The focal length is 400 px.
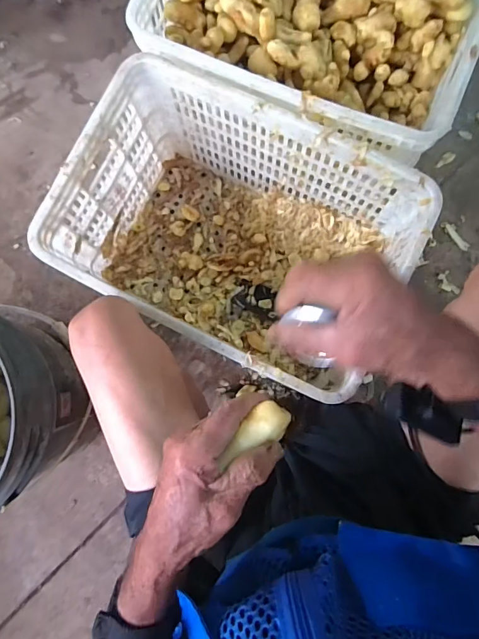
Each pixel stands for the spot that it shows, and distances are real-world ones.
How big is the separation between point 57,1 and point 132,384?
39.68 inches

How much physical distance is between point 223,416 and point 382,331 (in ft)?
0.446

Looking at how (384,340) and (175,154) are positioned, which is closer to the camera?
(384,340)

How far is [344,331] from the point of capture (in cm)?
27.8

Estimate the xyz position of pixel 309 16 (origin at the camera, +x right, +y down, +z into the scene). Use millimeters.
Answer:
(121, -520, 695)

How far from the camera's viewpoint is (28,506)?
0.842 metres

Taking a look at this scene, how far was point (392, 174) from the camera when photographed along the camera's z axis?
59.1 centimetres

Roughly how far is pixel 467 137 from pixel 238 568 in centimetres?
96.2

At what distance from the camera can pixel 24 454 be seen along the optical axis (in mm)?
509

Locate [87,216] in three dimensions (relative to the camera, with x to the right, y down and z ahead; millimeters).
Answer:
(-262, -178, 700)

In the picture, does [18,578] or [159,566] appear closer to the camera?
[159,566]

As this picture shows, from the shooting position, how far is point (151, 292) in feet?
2.815

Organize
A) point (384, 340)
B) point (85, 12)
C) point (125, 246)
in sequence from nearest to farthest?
1. point (384, 340)
2. point (125, 246)
3. point (85, 12)

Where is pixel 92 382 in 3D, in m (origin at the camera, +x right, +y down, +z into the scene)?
(-0.179, 0.076, 0.492)

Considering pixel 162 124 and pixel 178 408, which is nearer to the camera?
pixel 178 408

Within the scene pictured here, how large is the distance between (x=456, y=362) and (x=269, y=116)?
0.486 meters

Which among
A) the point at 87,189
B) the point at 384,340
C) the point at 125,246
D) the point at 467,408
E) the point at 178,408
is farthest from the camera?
the point at 125,246

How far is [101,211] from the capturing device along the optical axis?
733 millimetres

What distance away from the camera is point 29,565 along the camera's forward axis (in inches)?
32.18

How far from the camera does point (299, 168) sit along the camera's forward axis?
0.711m

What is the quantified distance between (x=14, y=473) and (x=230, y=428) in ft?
1.128

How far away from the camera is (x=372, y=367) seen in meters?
0.280

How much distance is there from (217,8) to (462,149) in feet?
1.936
